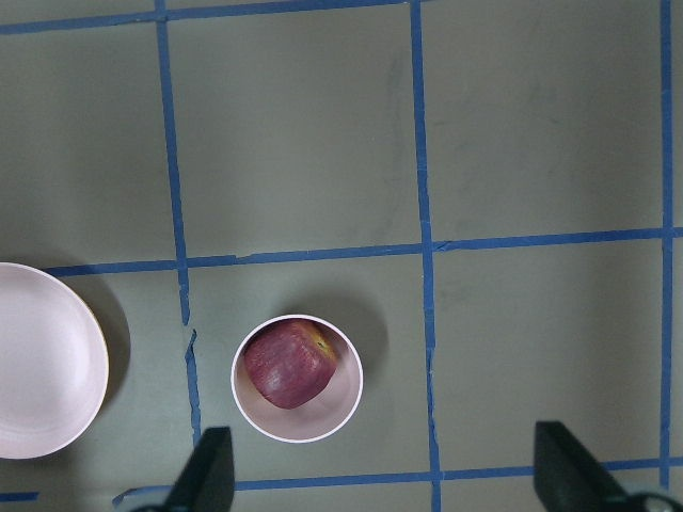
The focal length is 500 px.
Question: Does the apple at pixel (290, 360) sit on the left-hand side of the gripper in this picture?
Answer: Yes

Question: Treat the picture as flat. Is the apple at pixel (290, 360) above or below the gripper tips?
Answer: Above

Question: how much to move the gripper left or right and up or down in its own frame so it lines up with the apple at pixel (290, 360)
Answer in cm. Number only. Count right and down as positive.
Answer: [-6.4, 6.8]

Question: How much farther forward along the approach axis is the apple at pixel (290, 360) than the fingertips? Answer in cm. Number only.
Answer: 29.3

